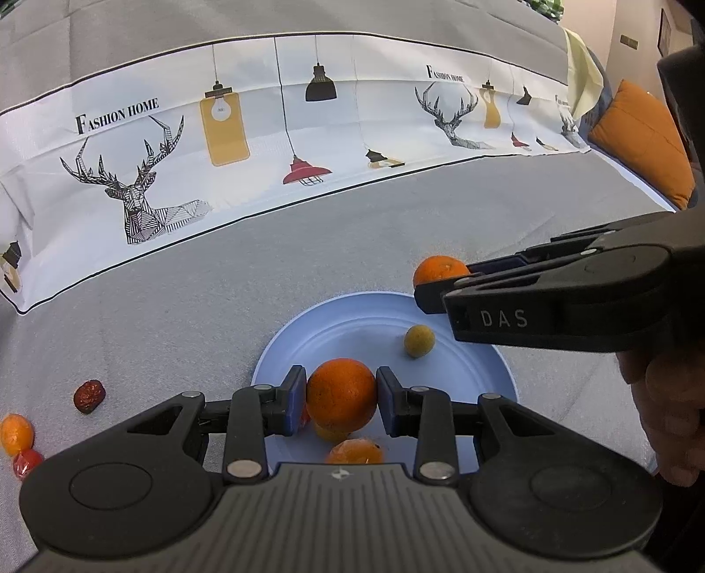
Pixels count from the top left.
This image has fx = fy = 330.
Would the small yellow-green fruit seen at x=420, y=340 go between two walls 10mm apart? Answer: No
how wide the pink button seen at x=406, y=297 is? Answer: Pink button not visible
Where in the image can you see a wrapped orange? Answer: x=355, y=452
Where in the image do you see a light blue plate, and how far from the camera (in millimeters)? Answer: x=384, y=318, 283mm
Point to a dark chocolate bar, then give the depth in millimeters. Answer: Not in the image
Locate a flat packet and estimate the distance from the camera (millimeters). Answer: Not visible
